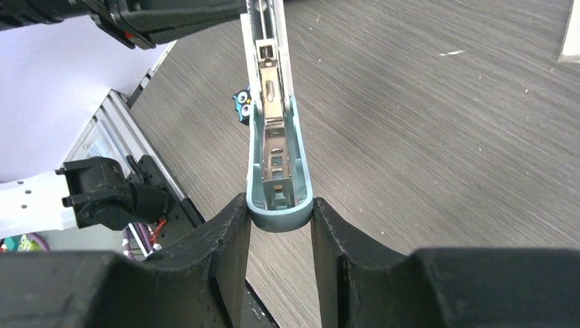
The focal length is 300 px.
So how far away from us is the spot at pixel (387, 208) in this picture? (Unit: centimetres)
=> Approximately 32.9 cm.
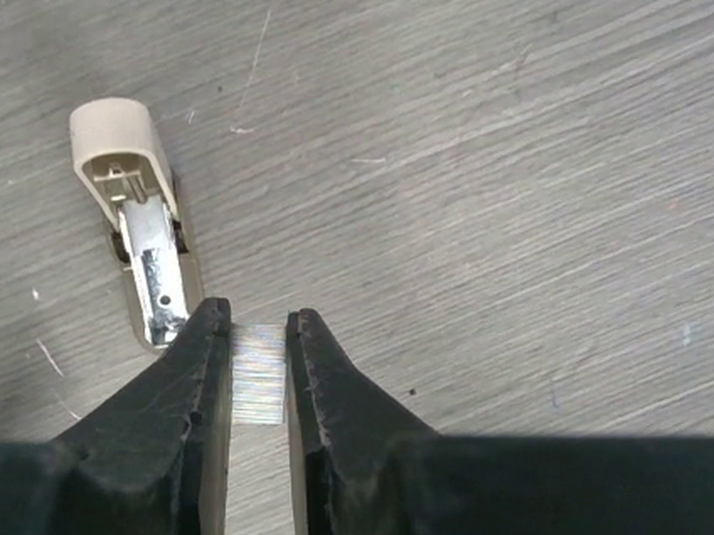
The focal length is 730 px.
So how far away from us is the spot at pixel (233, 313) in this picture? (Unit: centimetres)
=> Approximately 27.2 cm.
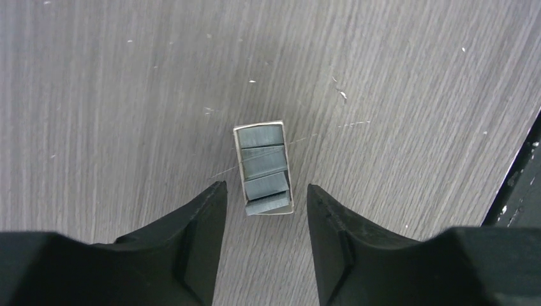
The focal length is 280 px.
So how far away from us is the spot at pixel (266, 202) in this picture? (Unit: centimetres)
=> Approximately 16.8 cm.
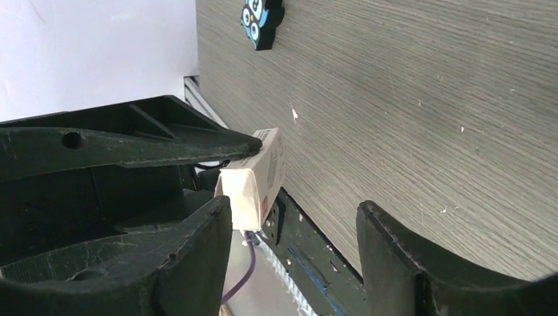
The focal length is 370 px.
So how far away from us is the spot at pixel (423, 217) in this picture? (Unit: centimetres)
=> Approximately 25.0 cm.
